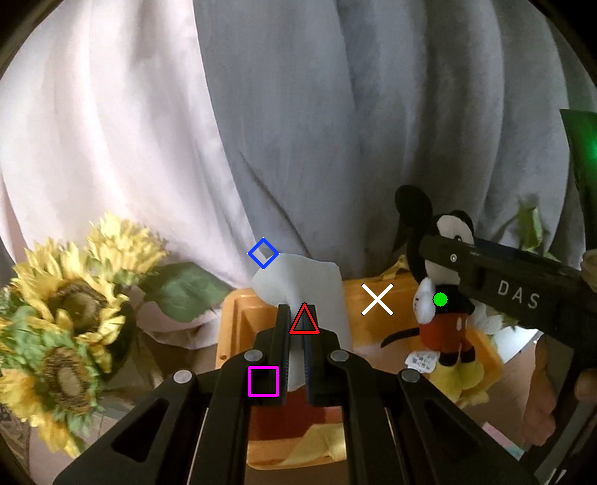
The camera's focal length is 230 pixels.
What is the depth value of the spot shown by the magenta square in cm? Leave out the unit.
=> 6.9
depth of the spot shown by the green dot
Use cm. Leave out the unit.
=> 12.8
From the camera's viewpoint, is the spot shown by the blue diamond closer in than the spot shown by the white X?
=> Nope
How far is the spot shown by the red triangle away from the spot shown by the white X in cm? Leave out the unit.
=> 20.6
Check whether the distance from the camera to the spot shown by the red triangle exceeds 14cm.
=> Nope
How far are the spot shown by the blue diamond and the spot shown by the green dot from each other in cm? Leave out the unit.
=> 26.8
